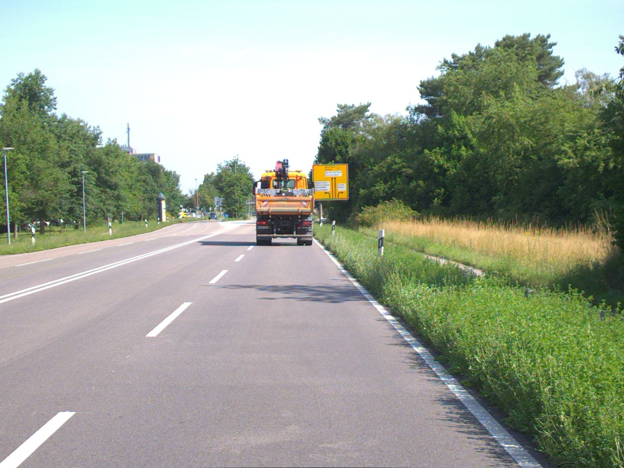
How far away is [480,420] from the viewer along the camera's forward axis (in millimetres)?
9761

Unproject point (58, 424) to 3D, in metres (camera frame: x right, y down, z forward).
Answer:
(-1.79, 1.34, 9.43)

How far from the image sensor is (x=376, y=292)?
24929mm

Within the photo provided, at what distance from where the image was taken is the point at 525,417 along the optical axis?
30.6 ft

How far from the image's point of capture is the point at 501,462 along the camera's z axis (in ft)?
26.6

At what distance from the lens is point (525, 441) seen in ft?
29.2

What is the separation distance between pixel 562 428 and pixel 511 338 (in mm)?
3137

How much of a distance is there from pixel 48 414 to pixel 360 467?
2.96 metres

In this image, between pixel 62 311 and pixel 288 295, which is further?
pixel 288 295

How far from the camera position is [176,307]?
2078 centimetres

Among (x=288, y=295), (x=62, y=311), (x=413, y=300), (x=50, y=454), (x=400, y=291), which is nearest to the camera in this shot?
(x=50, y=454)

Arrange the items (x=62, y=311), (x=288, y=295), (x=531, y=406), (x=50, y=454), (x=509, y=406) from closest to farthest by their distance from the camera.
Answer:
(x=50, y=454), (x=531, y=406), (x=509, y=406), (x=62, y=311), (x=288, y=295)

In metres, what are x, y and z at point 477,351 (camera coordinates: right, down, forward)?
(1.53, 1.08, 12.29)

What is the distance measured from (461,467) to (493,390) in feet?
10.1

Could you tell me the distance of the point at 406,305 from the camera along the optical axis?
19948mm

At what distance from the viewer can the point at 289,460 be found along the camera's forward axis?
323 inches

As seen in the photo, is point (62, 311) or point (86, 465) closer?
point (86, 465)

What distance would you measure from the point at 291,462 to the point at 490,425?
6.57 ft

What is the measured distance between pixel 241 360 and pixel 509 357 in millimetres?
3841

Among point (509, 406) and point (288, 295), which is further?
point (288, 295)

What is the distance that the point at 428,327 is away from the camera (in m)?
16.4

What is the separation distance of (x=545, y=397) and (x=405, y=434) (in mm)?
1002

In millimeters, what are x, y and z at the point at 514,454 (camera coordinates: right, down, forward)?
(1275, 1379, 8434)
